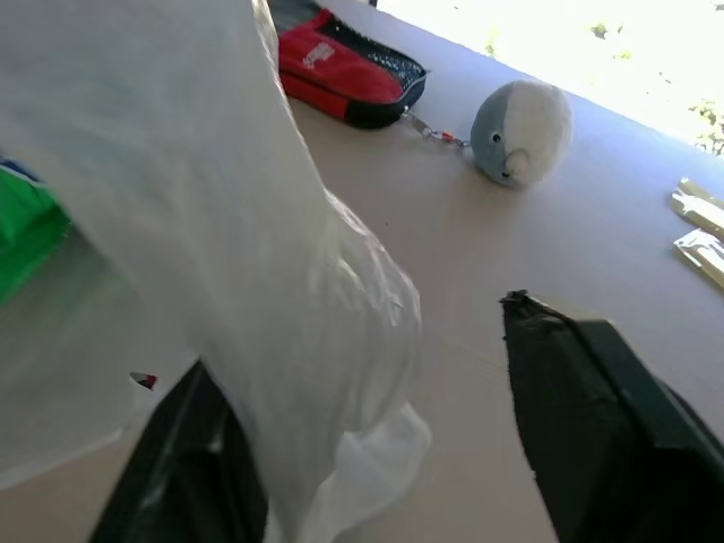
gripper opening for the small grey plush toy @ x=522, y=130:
0.073 m.
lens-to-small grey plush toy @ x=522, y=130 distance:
0.326 m.
